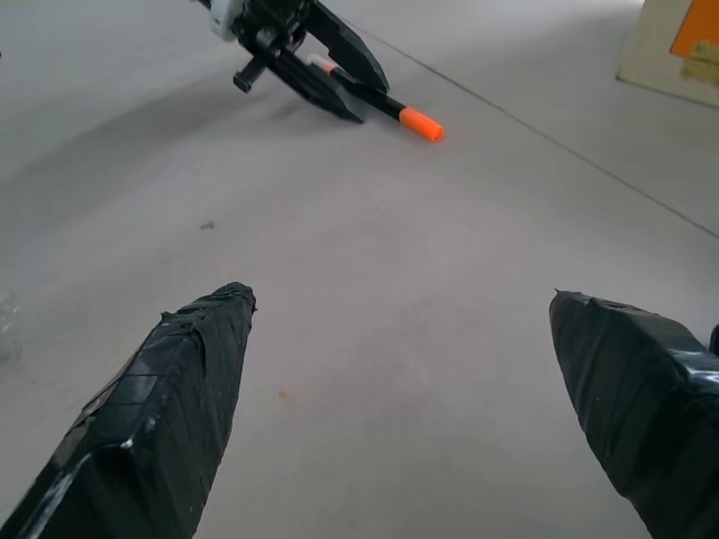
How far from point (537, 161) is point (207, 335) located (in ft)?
0.805

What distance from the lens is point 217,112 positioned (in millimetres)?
334

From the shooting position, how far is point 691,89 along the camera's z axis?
0.917 ft

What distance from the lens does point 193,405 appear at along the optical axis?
6.7cm

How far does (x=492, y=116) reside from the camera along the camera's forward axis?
295 millimetres

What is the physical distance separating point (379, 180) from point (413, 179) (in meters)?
0.021

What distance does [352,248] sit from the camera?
23.8cm

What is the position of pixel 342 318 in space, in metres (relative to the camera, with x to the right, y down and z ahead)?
(-0.006, 0.024, 0.212)

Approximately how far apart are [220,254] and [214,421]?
0.590 feet

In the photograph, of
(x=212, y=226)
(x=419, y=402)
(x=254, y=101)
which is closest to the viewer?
(x=419, y=402)

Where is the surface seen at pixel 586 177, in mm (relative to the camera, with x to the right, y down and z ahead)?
(134, -52, 253)

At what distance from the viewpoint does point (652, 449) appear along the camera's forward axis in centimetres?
6.6

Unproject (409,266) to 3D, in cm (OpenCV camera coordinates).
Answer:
(2.8, -0.1, 22.7)

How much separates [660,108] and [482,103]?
0.112 meters

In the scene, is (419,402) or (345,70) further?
(345,70)

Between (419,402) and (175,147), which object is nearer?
(419,402)

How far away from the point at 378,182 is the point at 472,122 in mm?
82

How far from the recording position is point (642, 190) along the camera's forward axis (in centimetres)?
24.4

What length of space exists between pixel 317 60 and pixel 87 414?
0.344m

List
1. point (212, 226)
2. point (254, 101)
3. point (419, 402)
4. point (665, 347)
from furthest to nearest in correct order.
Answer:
point (254, 101) > point (212, 226) > point (419, 402) > point (665, 347)

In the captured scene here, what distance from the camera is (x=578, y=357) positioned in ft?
0.289

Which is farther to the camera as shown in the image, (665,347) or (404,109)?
(404,109)

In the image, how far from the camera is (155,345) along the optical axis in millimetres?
68
